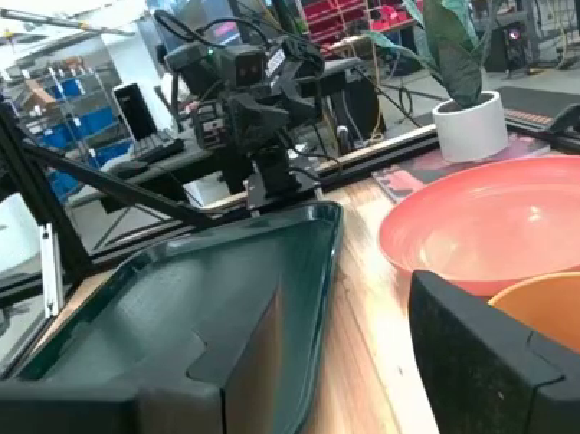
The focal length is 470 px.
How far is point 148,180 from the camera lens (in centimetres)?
113.3

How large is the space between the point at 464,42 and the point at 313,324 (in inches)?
26.32

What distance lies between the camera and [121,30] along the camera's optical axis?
4237 millimetres

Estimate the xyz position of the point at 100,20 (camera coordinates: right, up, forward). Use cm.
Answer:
(-170.4, 176.4, 421.2)

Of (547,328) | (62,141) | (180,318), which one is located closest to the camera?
(547,328)

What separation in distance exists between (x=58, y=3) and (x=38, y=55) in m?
0.484

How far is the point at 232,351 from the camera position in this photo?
6.7 cm

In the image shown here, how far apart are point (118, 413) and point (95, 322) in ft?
2.081

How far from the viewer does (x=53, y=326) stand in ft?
2.152

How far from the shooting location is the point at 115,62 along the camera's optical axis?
170.45 inches

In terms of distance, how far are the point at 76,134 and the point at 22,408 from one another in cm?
465.0

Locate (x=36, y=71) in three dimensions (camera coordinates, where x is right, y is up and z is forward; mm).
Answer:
(-2204, 1272, 4097)

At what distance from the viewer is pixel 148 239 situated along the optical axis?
824 mm

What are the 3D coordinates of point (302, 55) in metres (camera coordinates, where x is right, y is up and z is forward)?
(0.024, 0.288, 0.830)

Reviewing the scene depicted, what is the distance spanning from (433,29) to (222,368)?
687 mm

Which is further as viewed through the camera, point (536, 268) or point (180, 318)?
point (180, 318)

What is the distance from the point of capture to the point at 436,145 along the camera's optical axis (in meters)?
0.776

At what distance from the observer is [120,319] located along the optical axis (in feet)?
1.935

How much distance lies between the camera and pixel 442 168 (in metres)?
0.683

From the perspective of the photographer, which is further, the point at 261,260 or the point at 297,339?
the point at 261,260

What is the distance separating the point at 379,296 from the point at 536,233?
424mm

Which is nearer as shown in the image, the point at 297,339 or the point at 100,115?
the point at 297,339

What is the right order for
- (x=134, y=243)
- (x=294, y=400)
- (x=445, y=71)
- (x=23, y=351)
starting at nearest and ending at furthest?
(x=294, y=400) < (x=23, y=351) < (x=445, y=71) < (x=134, y=243)
